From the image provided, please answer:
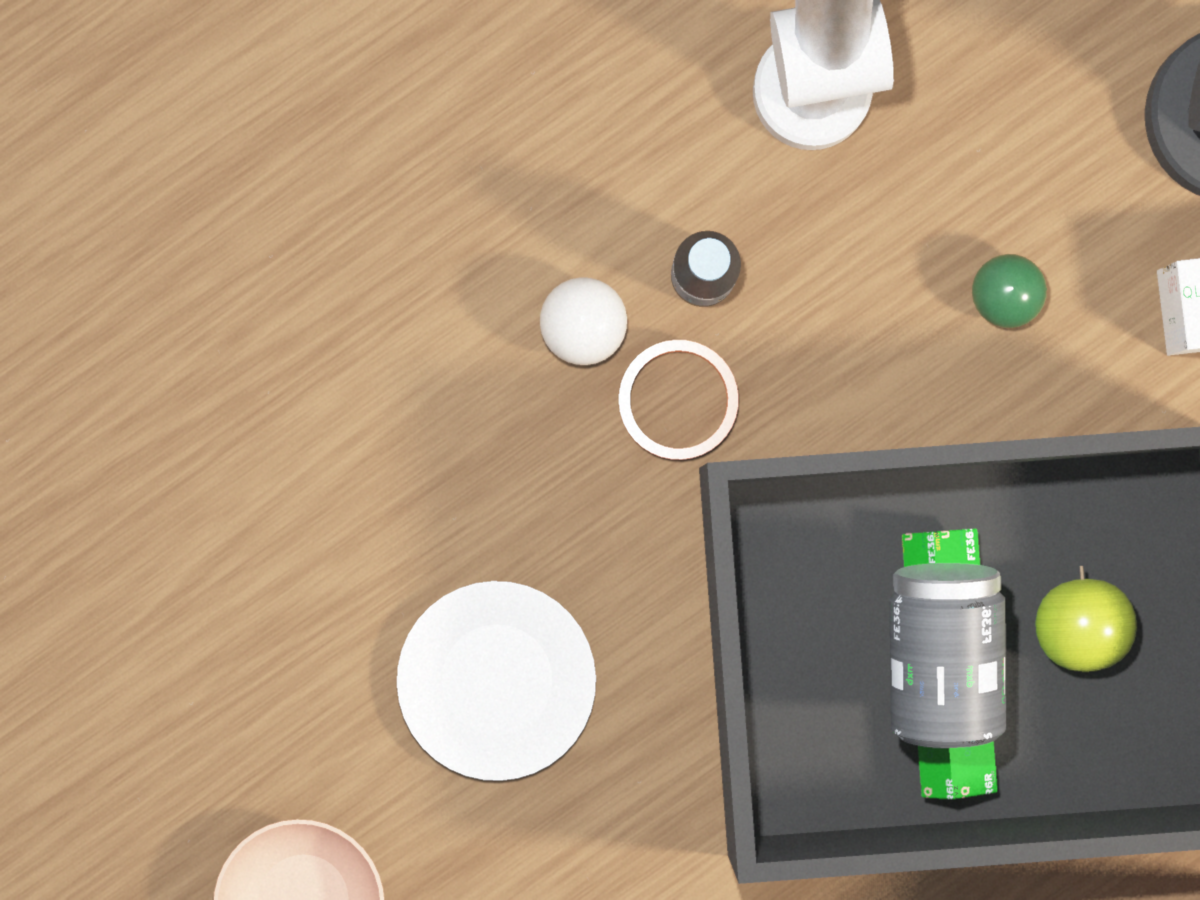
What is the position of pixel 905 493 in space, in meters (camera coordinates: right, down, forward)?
(0.236, 0.034, 2.162)

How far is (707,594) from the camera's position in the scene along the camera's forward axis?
2163 millimetres

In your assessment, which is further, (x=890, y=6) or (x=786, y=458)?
(x=890, y=6)

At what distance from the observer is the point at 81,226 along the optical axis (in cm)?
217.1

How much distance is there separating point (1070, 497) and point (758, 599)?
25.4 centimetres

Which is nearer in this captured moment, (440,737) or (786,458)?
(786,458)

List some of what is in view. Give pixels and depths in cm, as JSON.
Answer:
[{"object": "plate", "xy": [496, 680], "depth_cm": 215.7}, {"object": "ball", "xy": [583, 321], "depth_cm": 210.2}]

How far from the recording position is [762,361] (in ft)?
7.114

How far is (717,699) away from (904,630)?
6.92 inches

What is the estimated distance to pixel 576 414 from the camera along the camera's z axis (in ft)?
7.110

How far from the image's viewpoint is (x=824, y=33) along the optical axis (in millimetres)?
1901

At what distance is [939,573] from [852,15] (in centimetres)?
42.3

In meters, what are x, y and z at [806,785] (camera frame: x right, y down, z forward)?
(0.159, 0.259, 2.156)

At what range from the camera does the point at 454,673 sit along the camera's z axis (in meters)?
2.157

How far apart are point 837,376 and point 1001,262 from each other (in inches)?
6.07

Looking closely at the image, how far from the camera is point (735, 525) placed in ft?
7.092

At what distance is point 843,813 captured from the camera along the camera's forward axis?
215.6 centimetres
